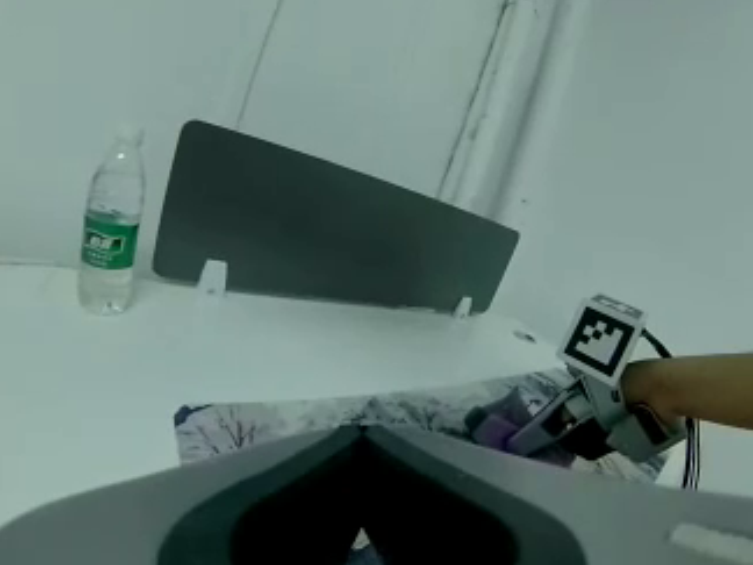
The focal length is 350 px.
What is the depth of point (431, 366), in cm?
55.2
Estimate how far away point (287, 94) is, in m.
0.593
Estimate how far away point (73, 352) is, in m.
0.295
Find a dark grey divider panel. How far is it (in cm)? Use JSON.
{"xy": [340, 222], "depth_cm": 59.9}
